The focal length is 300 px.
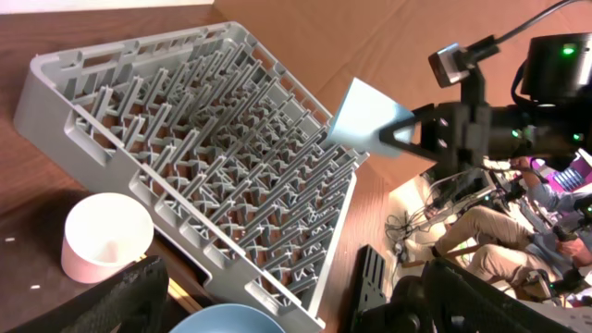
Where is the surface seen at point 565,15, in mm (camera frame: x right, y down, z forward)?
(610, -347, 680)

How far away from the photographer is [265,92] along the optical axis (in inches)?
27.70

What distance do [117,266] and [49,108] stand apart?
200mm

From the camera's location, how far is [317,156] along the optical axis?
726 millimetres

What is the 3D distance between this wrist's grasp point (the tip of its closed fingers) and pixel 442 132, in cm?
27.1

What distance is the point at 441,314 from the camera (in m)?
0.088

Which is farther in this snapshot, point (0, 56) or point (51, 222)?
point (0, 56)

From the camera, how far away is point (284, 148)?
0.680m

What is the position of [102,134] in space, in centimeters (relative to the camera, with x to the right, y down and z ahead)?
(-21.8, -3.6, 33.0)

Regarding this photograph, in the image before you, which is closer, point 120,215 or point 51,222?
point 120,215

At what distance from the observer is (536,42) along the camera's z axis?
0.308m

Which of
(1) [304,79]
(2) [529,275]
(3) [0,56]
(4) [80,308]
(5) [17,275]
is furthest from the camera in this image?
(2) [529,275]

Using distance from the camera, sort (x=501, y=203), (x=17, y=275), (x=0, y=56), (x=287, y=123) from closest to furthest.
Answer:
(x=17, y=275) < (x=0, y=56) < (x=287, y=123) < (x=501, y=203)

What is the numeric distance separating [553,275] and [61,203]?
209.9 cm

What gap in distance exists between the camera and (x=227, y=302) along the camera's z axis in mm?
399

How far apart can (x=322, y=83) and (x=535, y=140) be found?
645mm

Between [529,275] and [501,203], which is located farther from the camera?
[501,203]

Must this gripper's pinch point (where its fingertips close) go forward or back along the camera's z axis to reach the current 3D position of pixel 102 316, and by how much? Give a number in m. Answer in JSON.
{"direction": "back", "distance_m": 0.031}

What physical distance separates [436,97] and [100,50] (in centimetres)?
77.1

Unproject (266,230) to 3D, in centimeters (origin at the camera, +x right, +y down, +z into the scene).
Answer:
(-5.4, 10.8, 51.2)

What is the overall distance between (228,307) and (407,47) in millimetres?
742

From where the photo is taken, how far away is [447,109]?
30.2 centimetres

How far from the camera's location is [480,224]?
6.759ft

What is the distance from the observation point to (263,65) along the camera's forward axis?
73.8cm

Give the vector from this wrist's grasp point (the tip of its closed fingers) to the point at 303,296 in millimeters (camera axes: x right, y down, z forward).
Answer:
(10, 180, 399)

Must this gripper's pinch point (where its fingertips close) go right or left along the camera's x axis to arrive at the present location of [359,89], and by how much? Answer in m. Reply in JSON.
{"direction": "right", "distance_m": 0.067}

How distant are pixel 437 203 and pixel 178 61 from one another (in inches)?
132.99
